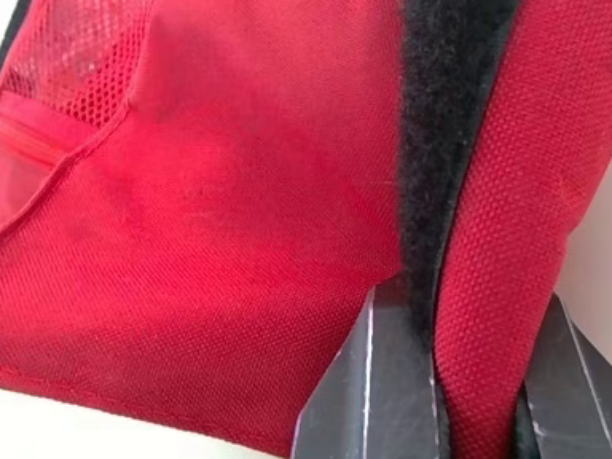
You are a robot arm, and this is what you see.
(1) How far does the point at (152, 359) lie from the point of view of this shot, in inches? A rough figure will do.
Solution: approximately 4 in
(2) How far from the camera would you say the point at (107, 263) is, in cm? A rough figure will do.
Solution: approximately 11 cm
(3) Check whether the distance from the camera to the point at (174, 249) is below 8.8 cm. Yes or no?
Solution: no
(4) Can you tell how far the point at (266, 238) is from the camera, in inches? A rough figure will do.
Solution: approximately 4 in
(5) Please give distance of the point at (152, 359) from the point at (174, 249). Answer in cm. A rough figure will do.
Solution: approximately 2 cm
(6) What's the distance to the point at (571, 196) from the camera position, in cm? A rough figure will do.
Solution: approximately 6 cm
